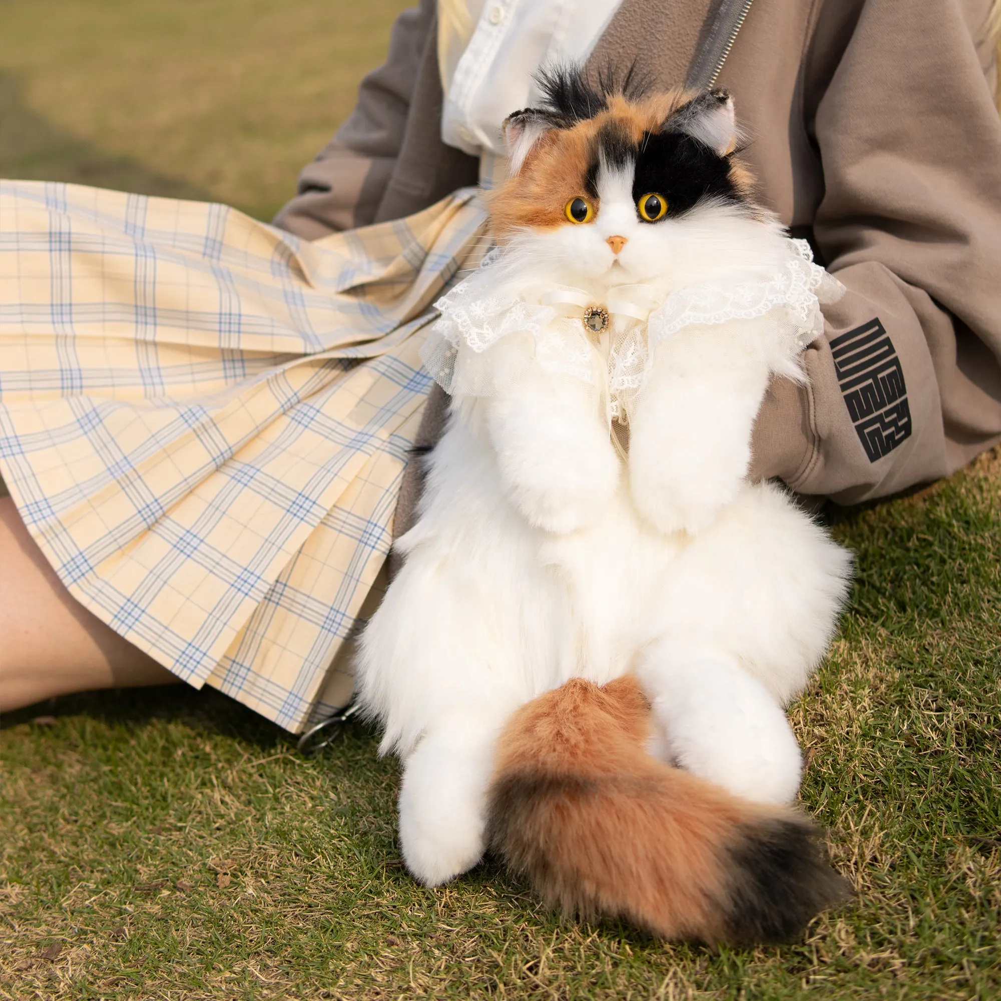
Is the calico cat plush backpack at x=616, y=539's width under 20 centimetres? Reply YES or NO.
NO.

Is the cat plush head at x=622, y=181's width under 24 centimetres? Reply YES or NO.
YES.

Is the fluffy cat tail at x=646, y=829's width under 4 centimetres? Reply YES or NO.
NO.

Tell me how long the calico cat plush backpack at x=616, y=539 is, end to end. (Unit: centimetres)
It measures roughly 52.7 centimetres.

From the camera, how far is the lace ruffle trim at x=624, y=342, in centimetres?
Roughly 94.6 centimetres.

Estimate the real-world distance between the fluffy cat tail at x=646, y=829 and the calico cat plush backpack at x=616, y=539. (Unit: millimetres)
That's roughly 200 millimetres.

